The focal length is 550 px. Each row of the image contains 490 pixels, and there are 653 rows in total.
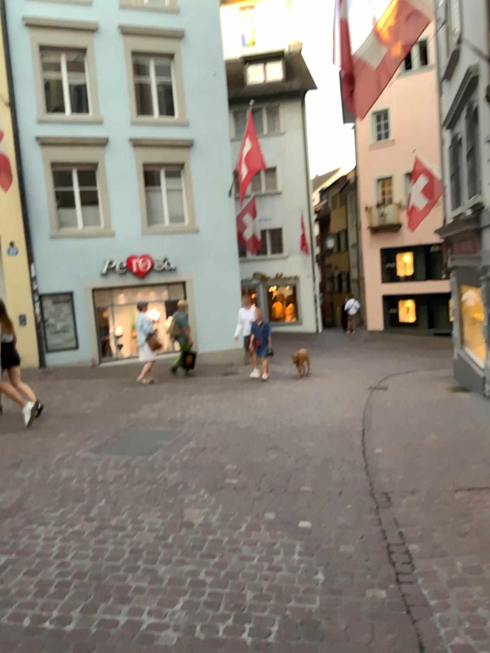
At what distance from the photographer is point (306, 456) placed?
478cm

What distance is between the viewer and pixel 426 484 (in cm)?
401

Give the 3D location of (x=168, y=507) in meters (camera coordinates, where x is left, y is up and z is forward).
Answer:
(0.50, -1.25, 3.63)

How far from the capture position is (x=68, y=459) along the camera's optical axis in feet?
15.5

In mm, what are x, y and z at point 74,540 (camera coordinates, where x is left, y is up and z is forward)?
(968, -1263, 3125)

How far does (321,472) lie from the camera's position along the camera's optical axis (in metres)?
4.38

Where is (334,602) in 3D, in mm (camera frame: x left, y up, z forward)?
(-417, -1303, 2525)

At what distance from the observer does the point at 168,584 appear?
8.76 ft

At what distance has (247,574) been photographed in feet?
9.10

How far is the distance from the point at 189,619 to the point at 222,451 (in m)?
2.56

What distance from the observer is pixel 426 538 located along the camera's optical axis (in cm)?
315

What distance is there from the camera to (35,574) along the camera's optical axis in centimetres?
276

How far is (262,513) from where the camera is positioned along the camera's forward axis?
355cm

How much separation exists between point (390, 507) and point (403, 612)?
1.22 meters
